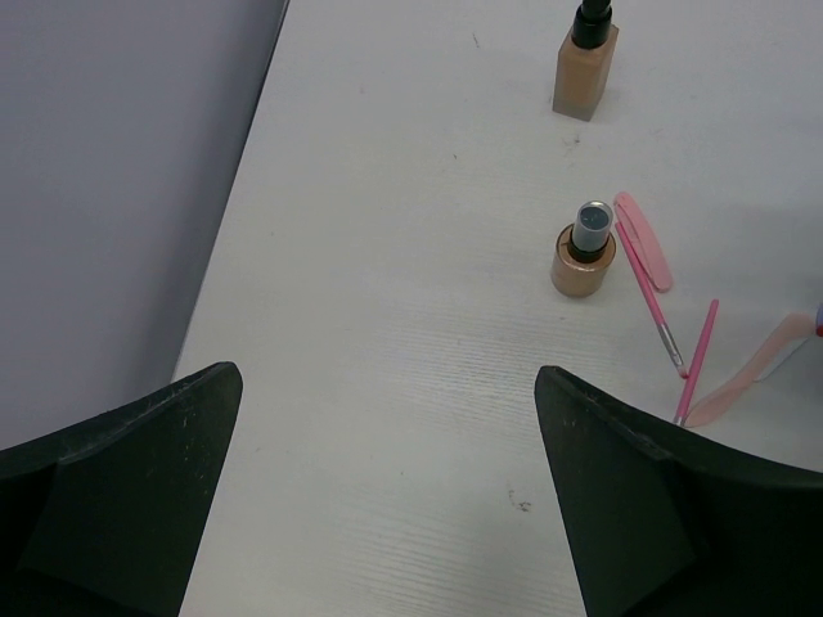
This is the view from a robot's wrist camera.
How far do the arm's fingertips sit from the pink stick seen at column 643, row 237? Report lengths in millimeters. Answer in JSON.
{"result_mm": 278}

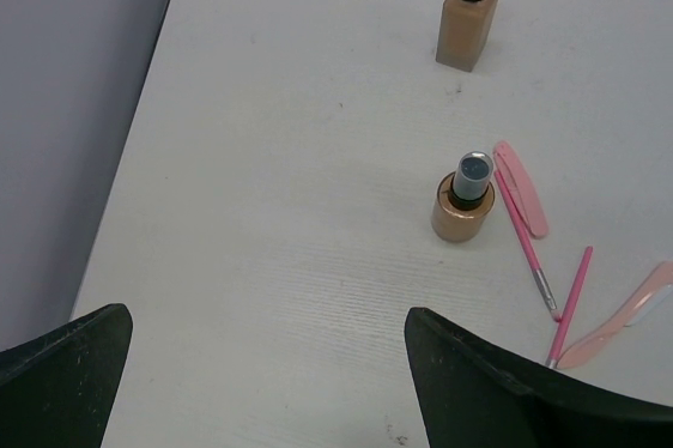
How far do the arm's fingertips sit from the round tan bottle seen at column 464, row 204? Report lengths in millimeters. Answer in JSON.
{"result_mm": 191}

